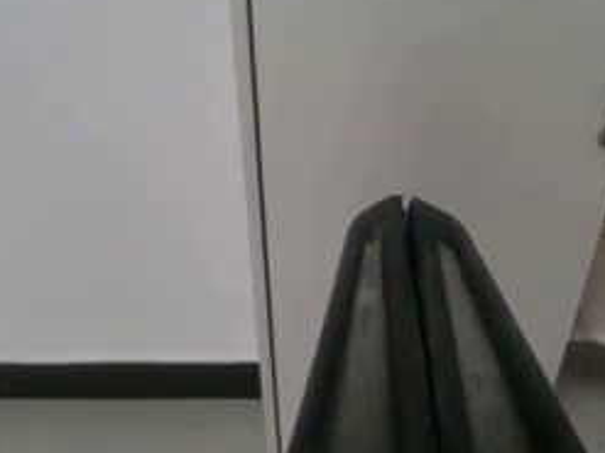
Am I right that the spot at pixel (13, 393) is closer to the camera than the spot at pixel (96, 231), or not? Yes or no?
no
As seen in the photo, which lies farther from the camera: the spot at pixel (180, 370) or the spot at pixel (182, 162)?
the spot at pixel (180, 370)
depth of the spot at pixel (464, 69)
around 44.9 cm
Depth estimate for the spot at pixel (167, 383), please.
around 100.4 cm
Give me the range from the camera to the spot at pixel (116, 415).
around 100.9 cm
